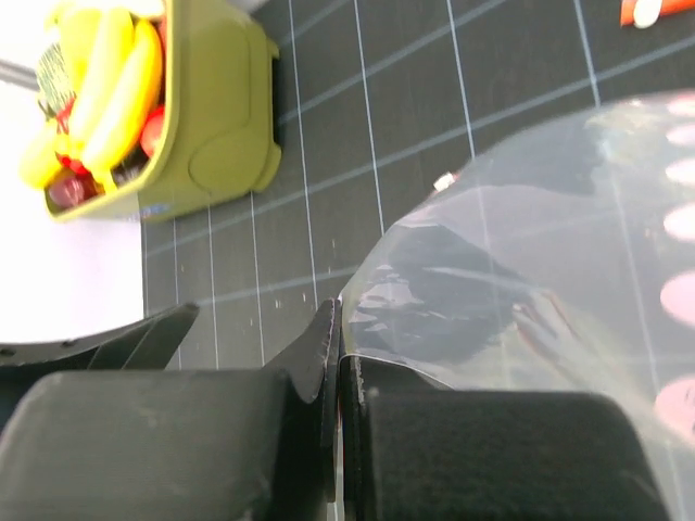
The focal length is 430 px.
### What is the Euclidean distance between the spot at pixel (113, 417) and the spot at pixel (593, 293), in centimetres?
35.0 cm.

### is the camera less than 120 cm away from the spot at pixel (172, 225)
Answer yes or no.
Yes.

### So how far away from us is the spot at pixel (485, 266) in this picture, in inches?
14.2 in.

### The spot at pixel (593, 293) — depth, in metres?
0.317 m.

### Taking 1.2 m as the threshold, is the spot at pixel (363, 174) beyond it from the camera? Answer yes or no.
No.

